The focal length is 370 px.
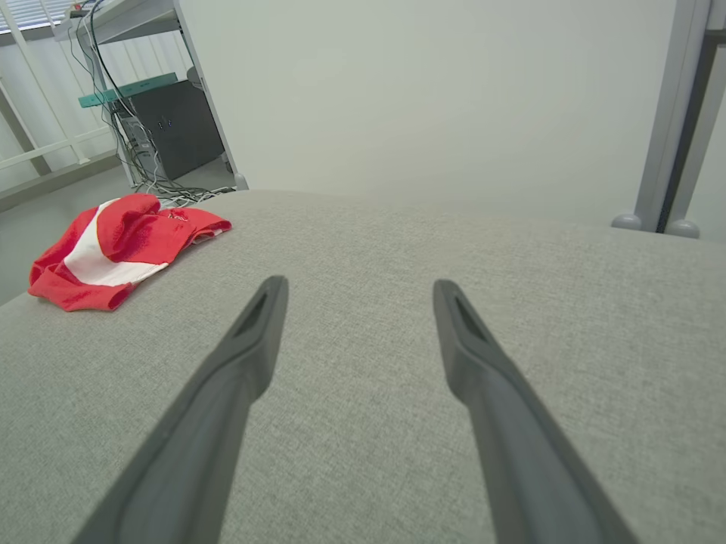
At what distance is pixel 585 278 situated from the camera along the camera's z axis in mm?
261

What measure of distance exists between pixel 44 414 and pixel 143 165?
2104mm

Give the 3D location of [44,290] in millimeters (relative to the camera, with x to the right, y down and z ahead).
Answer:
(-322, 19, 364)

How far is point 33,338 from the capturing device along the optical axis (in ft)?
1.085

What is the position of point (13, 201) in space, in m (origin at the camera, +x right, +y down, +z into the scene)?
(-2.232, -0.451, 2.275)

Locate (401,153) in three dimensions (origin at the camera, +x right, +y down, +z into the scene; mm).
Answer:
(76, -236, 732)

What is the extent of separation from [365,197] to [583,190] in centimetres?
44.4

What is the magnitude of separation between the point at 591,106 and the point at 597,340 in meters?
0.441

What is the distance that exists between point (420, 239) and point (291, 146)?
665mm

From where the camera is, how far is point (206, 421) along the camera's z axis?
0.217 feet

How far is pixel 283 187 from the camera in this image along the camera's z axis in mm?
1018

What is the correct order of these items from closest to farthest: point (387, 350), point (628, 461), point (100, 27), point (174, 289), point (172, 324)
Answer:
1. point (628, 461)
2. point (387, 350)
3. point (172, 324)
4. point (174, 289)
5. point (100, 27)

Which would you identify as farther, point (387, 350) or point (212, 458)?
point (387, 350)

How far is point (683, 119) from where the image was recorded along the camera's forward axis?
18.23 inches

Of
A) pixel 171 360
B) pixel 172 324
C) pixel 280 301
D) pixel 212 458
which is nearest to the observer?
pixel 212 458

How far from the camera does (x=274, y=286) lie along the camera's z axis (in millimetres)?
100

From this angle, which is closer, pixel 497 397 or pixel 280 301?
pixel 497 397

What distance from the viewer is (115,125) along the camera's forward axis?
1.869 meters

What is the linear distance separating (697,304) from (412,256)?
195 millimetres

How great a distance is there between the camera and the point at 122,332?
30.3 cm

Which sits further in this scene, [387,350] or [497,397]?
[387,350]

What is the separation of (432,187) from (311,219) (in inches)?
14.60

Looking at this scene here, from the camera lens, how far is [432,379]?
207 millimetres
